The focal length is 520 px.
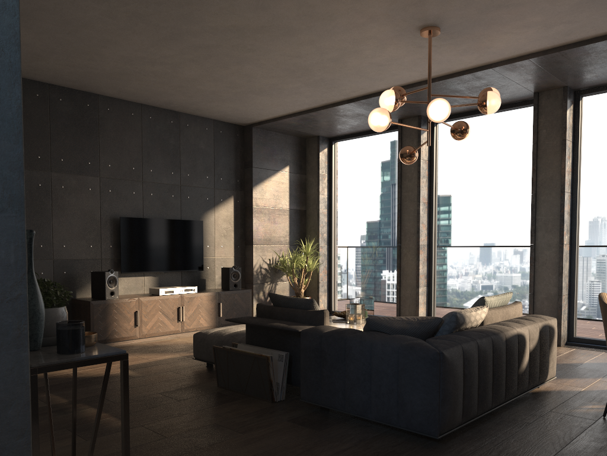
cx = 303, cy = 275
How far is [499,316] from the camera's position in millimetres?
4135

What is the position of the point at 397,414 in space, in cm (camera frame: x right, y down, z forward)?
(57, 83, 317)

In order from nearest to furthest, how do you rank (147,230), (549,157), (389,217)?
(549,157), (147,230), (389,217)

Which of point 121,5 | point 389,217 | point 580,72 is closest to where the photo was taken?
point 121,5

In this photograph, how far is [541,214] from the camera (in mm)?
6269

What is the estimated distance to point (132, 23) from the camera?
444cm

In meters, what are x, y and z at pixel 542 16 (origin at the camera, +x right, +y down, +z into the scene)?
(1.97, -2.13, 4.31)

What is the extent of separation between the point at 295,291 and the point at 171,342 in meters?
2.46

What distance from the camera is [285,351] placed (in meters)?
4.13

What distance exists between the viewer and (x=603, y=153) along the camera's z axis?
6.02 meters

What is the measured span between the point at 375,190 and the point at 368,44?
11.5 ft

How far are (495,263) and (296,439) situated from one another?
187 inches

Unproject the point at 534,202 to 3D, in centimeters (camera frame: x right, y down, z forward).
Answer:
(278, -89, 629)

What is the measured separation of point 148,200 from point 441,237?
411cm

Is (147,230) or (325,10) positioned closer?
(325,10)

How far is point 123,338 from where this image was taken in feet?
20.6

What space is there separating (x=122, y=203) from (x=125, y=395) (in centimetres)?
551

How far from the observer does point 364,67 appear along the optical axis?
18.1 feet

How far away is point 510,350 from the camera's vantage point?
11.9 feet

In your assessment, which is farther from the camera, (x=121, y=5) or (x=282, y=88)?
(x=282, y=88)

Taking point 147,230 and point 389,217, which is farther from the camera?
point 389,217

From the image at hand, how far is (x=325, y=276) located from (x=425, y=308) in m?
1.95

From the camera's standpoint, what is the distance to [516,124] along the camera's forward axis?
6.70 metres
